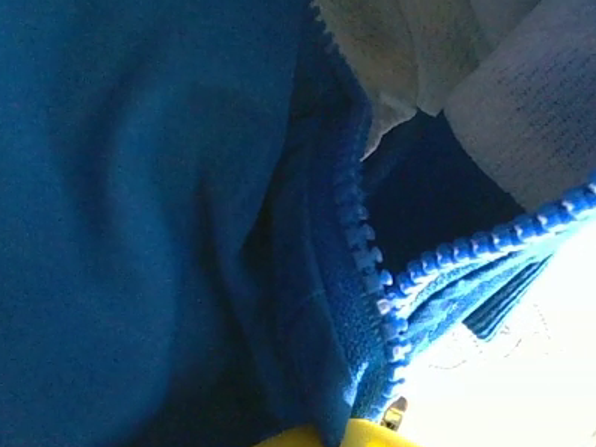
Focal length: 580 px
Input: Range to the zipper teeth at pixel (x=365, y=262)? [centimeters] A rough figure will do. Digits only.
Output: 9
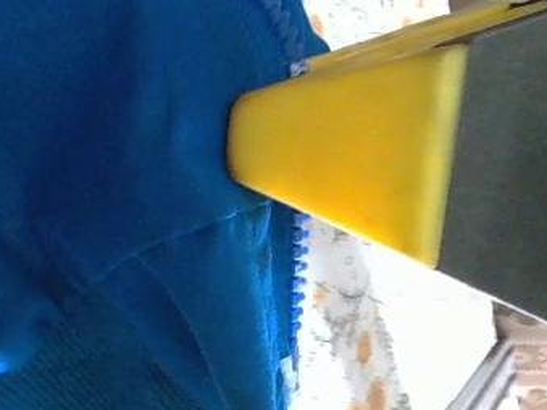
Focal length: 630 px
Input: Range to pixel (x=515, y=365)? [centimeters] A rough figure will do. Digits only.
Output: 73
